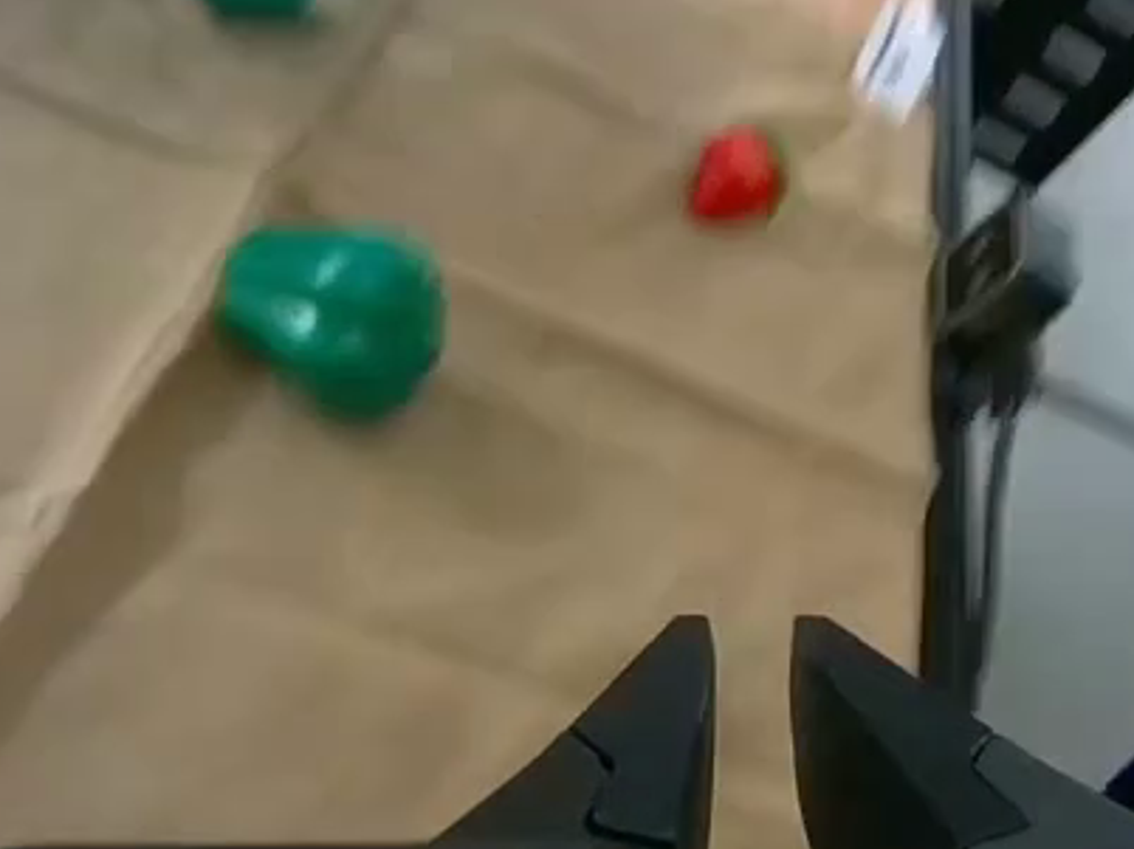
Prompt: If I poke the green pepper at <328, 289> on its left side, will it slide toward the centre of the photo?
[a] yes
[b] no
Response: a

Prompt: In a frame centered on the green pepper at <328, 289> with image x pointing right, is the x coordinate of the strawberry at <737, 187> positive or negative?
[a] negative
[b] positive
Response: b

